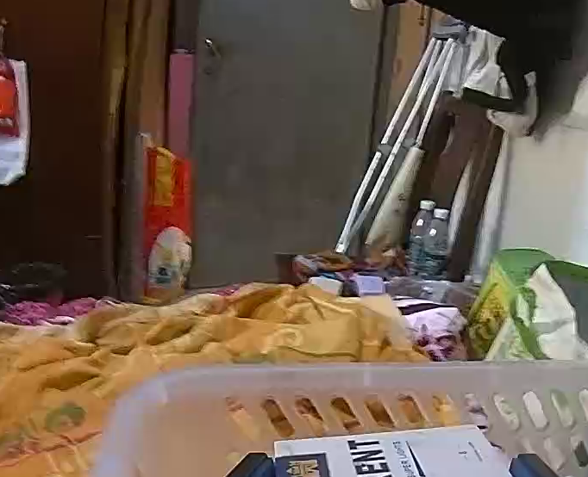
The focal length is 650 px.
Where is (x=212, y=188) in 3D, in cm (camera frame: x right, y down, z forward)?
(-34.0, -20.8, 265.6)

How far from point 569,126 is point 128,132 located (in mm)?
1711

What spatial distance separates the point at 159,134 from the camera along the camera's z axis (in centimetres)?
257.3

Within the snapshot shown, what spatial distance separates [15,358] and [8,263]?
133.7 cm

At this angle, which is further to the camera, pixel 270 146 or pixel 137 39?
pixel 270 146

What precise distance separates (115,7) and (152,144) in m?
0.557

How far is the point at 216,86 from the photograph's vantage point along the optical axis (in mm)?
2561

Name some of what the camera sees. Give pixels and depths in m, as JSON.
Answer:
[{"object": "white plastic basket", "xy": [184, 401], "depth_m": 0.277}, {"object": "yellow blanket", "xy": [88, 367], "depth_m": 1.039}]

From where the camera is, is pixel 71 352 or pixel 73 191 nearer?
pixel 71 352

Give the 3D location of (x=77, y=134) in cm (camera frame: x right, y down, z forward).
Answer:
(-78.3, -38.4, 220.3)

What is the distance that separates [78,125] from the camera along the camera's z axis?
2196mm

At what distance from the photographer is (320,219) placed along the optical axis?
2.759 m

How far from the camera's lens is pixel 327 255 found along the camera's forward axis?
5.893 ft

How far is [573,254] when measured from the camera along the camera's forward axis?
1.246m

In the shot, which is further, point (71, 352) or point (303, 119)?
point (303, 119)

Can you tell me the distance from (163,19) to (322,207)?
1.049 meters

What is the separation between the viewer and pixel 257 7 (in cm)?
249.6

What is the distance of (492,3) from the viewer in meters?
1.159
